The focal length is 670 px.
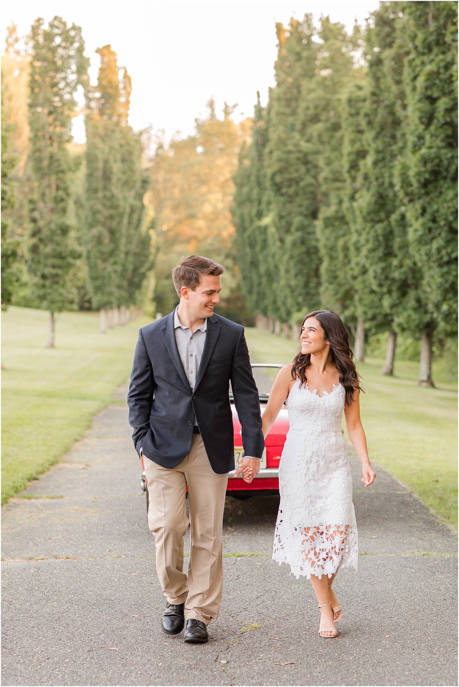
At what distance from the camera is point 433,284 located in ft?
58.5

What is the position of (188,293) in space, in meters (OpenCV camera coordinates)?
(-0.24, -0.29, 3.88)

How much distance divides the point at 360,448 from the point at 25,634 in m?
2.25

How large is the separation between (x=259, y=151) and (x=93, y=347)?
2411 cm

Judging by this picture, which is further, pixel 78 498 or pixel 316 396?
pixel 78 498

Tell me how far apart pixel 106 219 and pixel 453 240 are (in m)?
31.9

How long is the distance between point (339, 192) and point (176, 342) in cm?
2847

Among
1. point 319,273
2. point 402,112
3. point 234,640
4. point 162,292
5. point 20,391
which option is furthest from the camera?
point 162,292

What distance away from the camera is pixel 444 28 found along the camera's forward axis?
57.6ft

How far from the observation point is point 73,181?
3206 cm

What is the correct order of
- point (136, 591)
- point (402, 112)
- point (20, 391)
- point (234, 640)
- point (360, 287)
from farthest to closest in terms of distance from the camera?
point (360, 287), point (402, 112), point (20, 391), point (136, 591), point (234, 640)

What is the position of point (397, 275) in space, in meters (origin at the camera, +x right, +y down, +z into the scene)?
(5.86, -2.40, 23.52)

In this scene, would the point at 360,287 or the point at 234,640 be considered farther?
the point at 360,287

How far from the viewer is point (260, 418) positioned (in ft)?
12.9

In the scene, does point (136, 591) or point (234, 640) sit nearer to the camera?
point (234, 640)

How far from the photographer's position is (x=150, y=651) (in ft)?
12.1

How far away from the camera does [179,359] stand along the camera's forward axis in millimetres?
3824

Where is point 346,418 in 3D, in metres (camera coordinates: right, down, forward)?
(0.73, 0.47, 4.23)

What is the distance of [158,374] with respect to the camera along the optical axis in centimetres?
388

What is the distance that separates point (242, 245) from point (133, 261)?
10761 millimetres

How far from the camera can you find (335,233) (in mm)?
31422

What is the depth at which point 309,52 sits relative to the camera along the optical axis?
39.1m

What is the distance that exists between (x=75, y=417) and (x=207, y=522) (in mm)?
10359
